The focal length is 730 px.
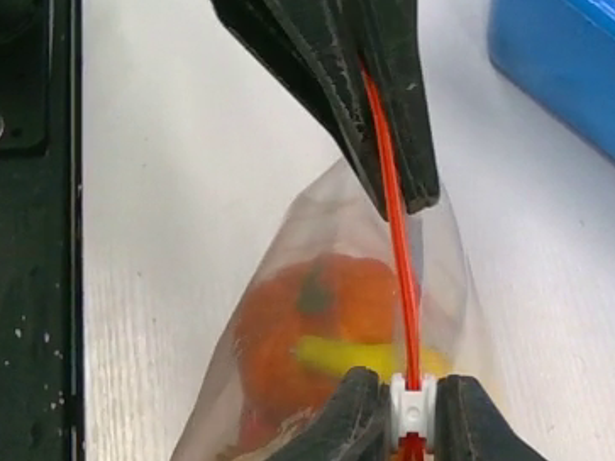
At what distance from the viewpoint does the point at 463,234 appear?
0.44 meters

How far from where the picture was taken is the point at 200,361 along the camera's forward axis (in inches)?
16.09

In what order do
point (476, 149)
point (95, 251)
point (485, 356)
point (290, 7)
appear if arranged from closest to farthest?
point (290, 7), point (485, 356), point (95, 251), point (476, 149)

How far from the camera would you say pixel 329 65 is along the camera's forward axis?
0.16m

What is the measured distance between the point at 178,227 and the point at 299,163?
83 mm

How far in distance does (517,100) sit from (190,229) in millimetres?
232

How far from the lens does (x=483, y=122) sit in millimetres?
481

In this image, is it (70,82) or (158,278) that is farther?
(70,82)

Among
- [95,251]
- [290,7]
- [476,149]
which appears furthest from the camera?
[476,149]

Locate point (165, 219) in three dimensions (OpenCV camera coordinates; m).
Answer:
(-0.080, -0.005, 0.446)

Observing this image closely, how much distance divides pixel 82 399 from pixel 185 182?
0.14 metres

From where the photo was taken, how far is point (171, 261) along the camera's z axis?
43.5 centimetres

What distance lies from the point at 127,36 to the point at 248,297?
0.685 ft

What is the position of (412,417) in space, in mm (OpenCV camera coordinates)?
(19, 34, 129)

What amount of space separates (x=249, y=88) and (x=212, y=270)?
127 millimetres

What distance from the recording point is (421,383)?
0.442 feet

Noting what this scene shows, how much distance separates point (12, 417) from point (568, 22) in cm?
36.4

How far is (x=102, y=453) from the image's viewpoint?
1.272 feet

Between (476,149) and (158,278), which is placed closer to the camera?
(158,278)

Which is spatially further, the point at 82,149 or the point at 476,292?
the point at 82,149

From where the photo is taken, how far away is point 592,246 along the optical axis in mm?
441

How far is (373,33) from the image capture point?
0.527 feet

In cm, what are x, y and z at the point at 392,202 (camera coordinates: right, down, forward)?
(1.9, -0.6, 16.5)
